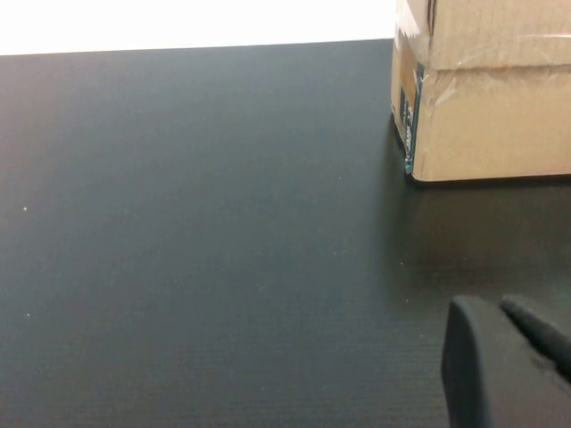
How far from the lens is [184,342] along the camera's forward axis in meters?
0.262

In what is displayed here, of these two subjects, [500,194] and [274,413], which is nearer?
[274,413]

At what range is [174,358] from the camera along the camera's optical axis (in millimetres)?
255

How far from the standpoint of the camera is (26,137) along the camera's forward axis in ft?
1.371

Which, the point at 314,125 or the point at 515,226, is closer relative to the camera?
the point at 515,226

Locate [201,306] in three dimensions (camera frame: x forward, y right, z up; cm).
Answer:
(27.9, -4.2, -4.1)

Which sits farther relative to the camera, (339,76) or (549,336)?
(339,76)

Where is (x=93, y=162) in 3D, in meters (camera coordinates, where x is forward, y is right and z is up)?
(0.385, -0.134, 0.045)

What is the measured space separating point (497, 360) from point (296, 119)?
350mm

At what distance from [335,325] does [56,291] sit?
0.494 feet

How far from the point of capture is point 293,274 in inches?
11.50

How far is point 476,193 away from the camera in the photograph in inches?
13.24

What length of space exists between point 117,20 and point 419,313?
1.436ft

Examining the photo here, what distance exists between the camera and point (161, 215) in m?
0.337

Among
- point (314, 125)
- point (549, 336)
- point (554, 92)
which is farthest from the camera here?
point (314, 125)

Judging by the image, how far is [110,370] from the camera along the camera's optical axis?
0.253 meters

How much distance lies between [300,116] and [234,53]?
0.459 ft

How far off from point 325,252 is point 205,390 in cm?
10.3

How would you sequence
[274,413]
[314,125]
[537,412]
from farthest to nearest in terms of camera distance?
[314,125] > [274,413] > [537,412]

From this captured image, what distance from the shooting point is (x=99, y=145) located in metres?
0.403

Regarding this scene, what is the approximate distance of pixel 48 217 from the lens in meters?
0.341

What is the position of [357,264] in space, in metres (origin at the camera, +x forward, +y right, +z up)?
(0.295, 0.041, -0.021)

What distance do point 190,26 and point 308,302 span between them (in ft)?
1.230
